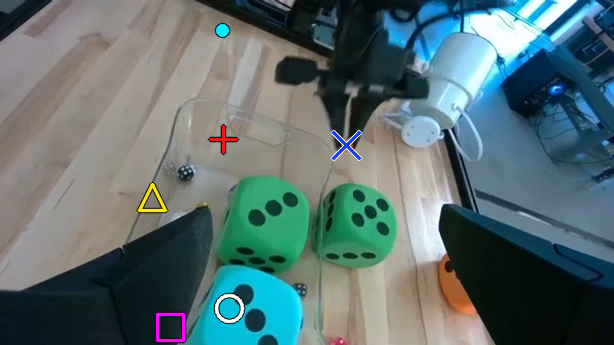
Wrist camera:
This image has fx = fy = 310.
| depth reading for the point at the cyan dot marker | 56.8 cm |
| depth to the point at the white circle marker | 24.3 cm |
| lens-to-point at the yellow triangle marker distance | 35.0 cm |
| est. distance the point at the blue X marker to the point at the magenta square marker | 33.6 cm |
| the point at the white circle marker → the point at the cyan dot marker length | 49.7 cm |
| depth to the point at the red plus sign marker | 43.3 cm |
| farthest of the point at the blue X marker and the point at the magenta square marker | The point at the blue X marker |
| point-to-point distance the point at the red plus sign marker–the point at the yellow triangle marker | 12.6 cm |
